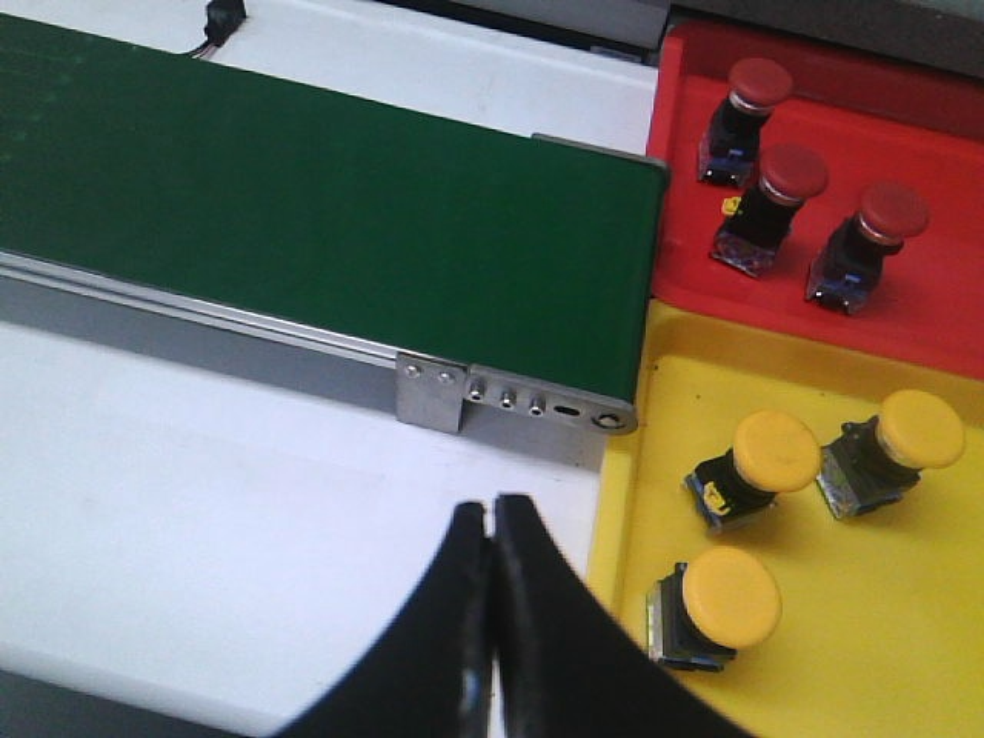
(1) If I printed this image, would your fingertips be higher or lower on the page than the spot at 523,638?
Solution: The fingertips are higher in the image.
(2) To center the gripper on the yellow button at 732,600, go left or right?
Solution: From what I can see, right.
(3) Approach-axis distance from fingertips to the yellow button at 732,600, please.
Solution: Looks like 142 mm.
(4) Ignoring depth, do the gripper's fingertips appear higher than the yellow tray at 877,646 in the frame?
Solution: Yes.
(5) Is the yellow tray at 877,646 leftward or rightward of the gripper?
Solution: Right, that's it.
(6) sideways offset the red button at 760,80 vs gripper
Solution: About 155 mm right.
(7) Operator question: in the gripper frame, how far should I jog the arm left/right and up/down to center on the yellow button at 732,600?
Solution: Move the gripper 90 mm right and 120 mm down.
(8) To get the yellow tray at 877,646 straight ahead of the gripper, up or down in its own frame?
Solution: In gripper coordinates, the vertical direction toward the yellow tray at 877,646 is down.
